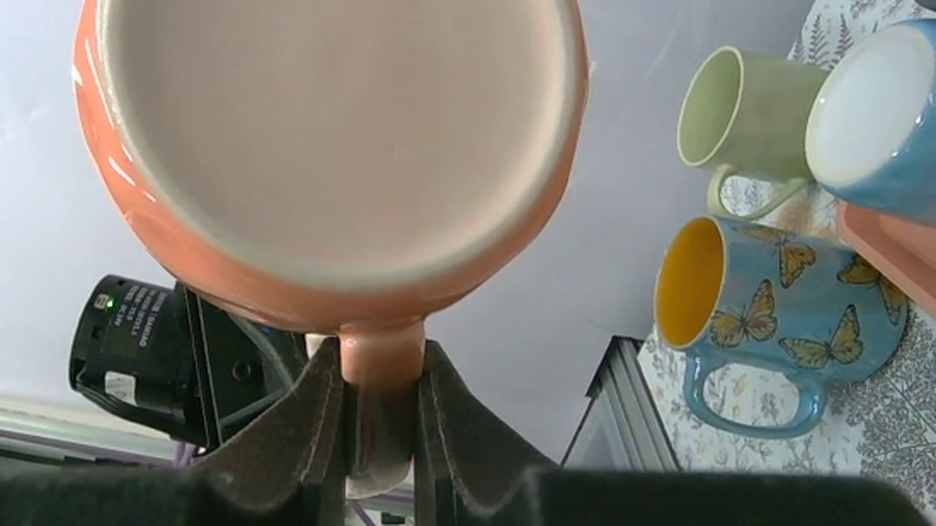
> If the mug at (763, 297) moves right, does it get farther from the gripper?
yes
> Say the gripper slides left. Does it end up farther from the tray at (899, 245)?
yes
